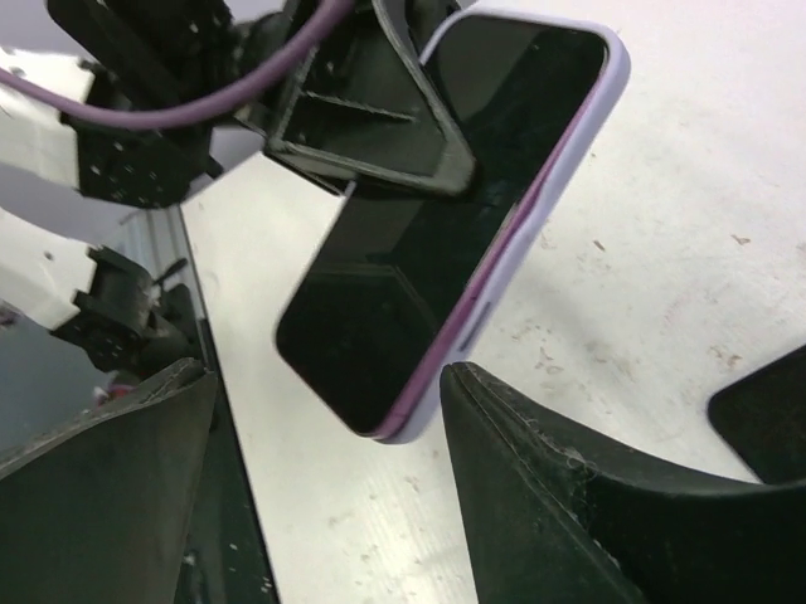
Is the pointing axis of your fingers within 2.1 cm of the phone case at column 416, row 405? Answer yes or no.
No
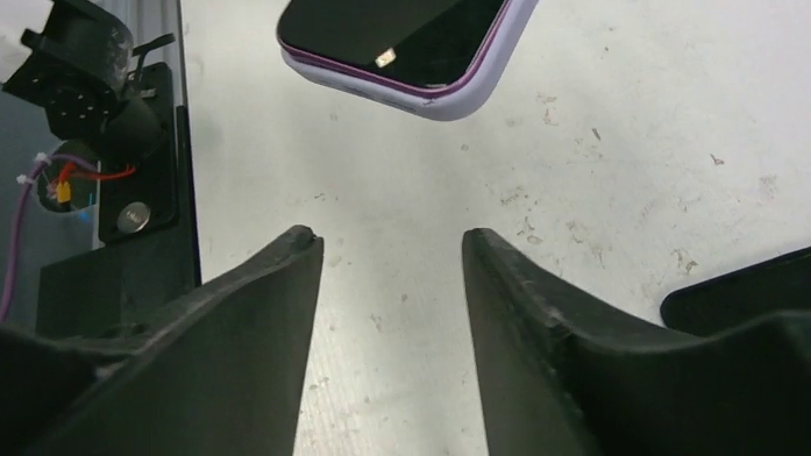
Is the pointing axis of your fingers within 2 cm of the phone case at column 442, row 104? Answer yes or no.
No
